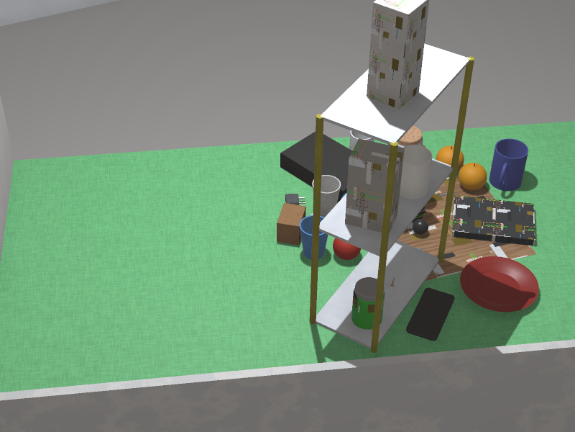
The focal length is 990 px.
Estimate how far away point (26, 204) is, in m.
2.55
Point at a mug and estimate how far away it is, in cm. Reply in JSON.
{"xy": [415, 171], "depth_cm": 208.1}
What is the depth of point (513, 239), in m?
2.44
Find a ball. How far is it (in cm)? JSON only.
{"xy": [420, 227], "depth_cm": 244.7}
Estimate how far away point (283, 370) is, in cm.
200.1
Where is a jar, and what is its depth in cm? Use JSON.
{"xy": [365, 303], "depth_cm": 216.7}
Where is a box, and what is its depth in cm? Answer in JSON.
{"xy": [290, 223], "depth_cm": 240.7}
